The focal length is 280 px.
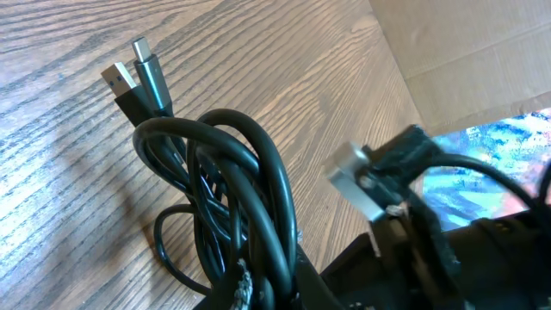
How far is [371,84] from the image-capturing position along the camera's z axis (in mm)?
601

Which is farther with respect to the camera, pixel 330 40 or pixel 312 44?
pixel 330 40

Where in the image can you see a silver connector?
(141, 49)

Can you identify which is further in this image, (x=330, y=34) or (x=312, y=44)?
(x=330, y=34)

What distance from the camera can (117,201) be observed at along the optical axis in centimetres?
17.6

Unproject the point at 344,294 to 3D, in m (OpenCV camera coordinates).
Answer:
(0.038, 0.076, 0.152)

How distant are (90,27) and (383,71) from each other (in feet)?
2.14

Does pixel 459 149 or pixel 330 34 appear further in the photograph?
pixel 459 149

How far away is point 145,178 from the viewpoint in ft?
0.63

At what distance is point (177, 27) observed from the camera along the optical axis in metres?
0.25

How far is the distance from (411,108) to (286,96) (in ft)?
2.01

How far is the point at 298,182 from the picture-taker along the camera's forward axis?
0.32m

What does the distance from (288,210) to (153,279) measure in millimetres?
146

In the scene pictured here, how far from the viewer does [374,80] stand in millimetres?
624

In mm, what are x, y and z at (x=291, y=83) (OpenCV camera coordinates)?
(20, -95, 366)

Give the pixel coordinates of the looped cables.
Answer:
(250,189)

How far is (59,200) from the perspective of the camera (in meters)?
0.15

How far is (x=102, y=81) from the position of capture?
188 mm

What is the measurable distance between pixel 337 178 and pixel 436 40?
79.4cm
